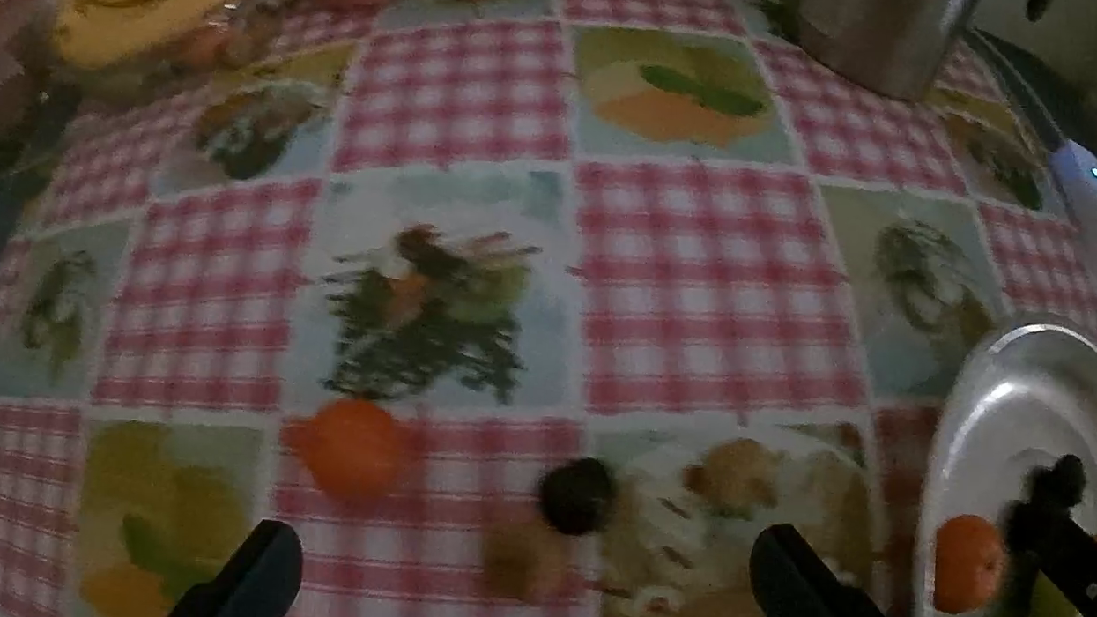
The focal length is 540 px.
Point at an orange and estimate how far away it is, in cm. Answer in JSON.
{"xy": [352, 447], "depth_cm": 17.6}
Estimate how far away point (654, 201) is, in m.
0.239
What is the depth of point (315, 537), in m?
0.193
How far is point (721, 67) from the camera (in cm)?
27.4
